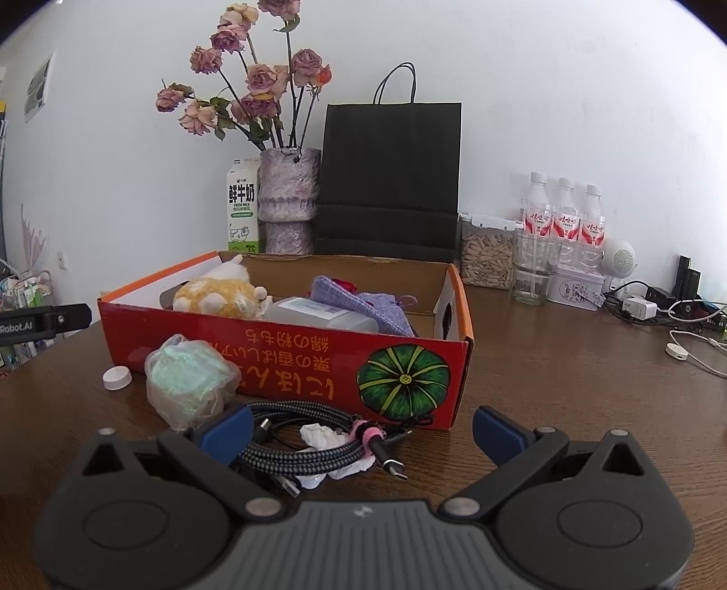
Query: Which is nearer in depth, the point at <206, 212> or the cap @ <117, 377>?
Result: the cap @ <117, 377>
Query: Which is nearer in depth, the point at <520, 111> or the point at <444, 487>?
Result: the point at <444, 487>
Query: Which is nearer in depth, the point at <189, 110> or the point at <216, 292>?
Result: the point at <216, 292>
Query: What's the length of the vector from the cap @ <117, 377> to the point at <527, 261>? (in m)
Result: 0.572 metres
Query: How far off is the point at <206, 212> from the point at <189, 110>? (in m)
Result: 0.346 metres
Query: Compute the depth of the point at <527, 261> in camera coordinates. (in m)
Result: 0.499 metres
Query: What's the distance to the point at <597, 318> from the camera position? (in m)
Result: 0.454 metres
